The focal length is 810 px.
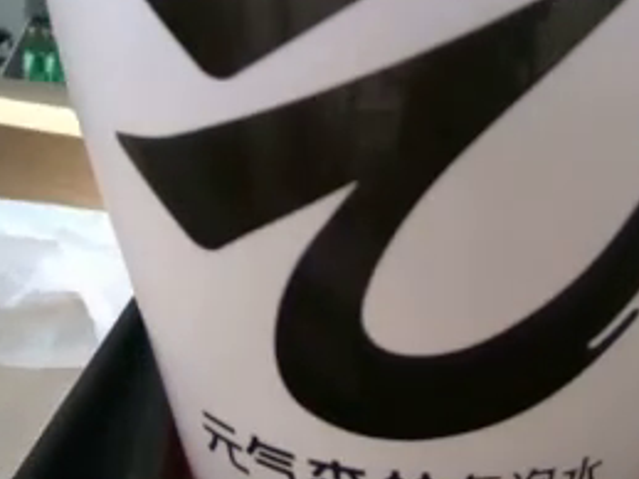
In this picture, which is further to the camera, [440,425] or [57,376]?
[57,376]

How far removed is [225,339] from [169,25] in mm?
27

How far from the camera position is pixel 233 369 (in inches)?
2.84

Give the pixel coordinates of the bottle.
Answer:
[428, 216]

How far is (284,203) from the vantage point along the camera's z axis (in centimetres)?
6.0

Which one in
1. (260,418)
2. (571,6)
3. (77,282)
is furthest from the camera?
(77,282)

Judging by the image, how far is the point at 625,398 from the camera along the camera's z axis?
7.0 cm

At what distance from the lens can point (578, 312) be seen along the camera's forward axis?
0.205 ft

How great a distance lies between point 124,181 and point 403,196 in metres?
0.024

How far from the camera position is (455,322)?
0.206 feet

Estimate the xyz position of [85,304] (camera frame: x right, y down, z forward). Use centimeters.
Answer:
(-12.6, 3.6, 44.4)

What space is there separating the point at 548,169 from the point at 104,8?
0.033 metres

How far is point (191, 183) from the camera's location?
0.062m

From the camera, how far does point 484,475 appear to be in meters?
0.071

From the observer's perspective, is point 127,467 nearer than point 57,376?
Yes

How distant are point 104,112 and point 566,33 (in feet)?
0.114

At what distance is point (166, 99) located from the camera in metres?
0.059

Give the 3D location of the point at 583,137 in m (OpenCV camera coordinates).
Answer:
(0.018, -0.007, 0.055)
